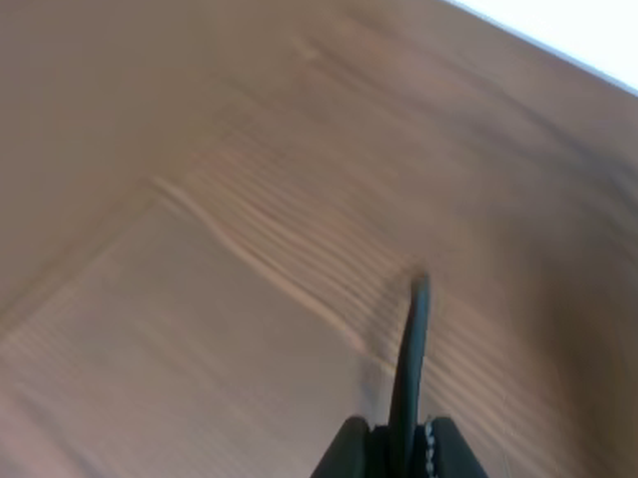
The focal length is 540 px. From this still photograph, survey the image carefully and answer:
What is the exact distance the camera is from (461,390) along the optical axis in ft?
1.25

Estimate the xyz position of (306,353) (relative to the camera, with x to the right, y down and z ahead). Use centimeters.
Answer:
(-0.8, 8.9, 41.4)

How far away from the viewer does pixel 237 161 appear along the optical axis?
50.6cm

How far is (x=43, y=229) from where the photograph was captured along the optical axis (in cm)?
47.0

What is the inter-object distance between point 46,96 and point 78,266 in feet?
0.48

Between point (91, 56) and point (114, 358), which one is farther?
point (114, 358)

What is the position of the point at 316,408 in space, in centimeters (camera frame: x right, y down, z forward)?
(-0.1, 12.5, 39.5)

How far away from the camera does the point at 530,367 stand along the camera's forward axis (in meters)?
0.38

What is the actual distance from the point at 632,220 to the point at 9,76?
46.8 cm

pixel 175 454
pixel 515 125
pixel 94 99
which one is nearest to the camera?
pixel 175 454

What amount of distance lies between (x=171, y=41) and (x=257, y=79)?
0.11 meters

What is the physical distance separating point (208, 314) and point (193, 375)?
49 mm

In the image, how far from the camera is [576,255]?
409 millimetres

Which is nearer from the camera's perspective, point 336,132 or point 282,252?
point 282,252

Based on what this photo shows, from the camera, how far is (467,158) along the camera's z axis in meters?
0.47

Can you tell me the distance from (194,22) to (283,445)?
34.4cm

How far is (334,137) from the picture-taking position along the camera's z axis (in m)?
0.50

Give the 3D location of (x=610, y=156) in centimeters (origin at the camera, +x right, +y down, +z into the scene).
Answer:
(25.8, -7.4, 44.2)

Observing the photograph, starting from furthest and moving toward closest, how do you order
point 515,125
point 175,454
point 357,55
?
1. point 357,55
2. point 515,125
3. point 175,454

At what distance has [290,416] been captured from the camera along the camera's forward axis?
0.40 metres

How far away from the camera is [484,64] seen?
510mm

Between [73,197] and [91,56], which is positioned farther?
[73,197]

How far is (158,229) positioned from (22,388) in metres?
0.16
